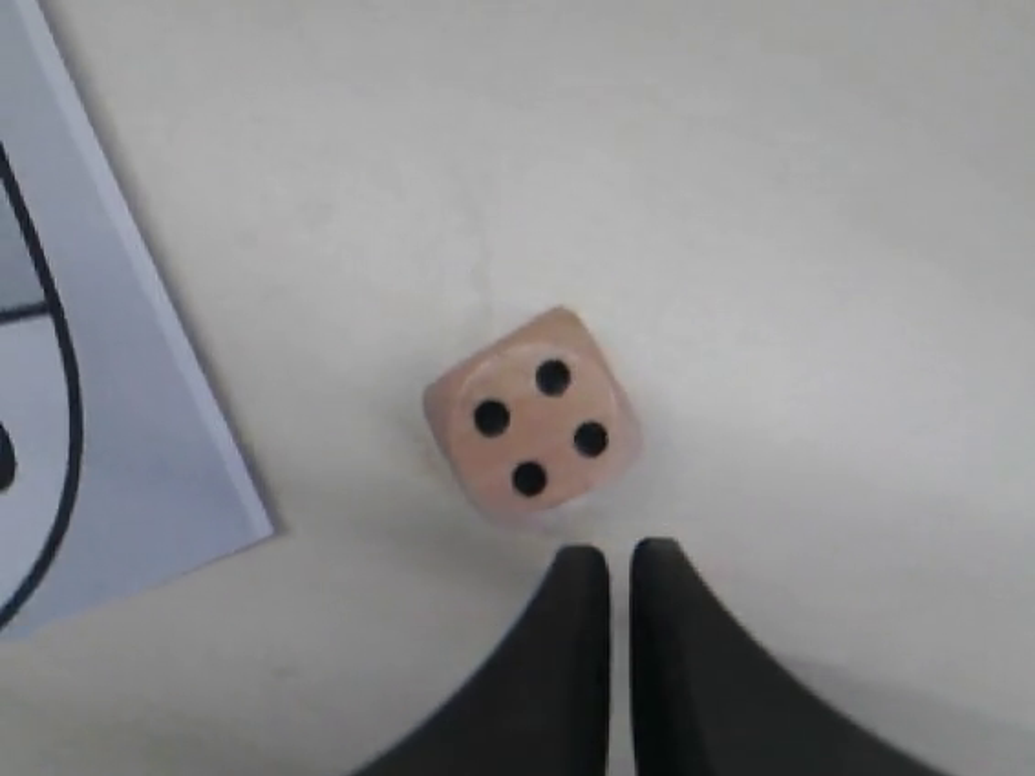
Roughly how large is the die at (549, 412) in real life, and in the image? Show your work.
True size ≈ 2.9 cm
Edges: (450, 467), (613, 377)
Size in pixels = sqrt((613 - 450)^2 + (467 - 377)^2) = 186 px
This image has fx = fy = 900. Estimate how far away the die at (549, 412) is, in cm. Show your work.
Depth = focal length * true size / size in pixels = 900 * 2.9 / 186 = 14.0 cm
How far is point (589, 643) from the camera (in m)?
0.090
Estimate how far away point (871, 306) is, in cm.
17.0
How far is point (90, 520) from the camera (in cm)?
16.6
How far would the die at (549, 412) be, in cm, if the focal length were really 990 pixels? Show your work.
Depth = focal length * true size / size in pixels = 990 * 2.9 / 186 = 15.4 cm
